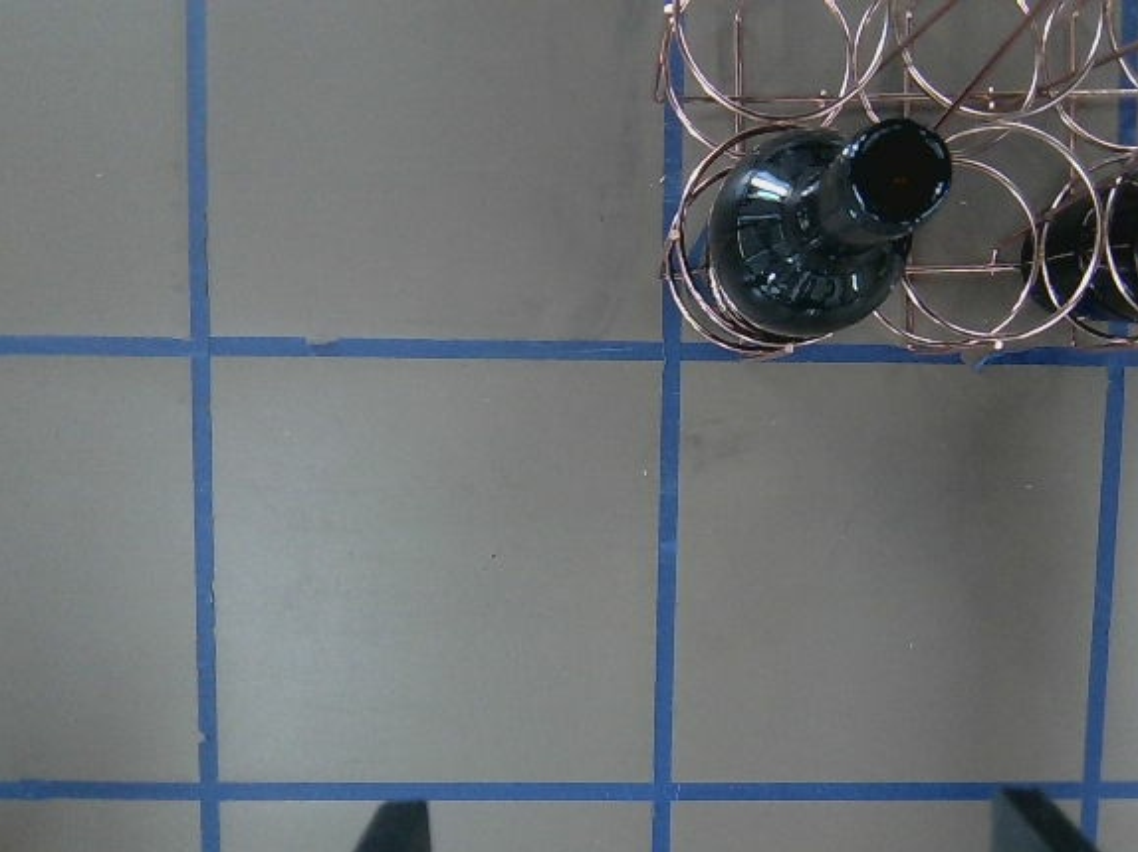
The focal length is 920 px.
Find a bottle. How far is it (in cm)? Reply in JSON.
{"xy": [845, 187], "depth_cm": 22.9}
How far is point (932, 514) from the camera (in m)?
0.491
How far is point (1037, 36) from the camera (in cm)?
46.7
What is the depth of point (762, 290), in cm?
31.6
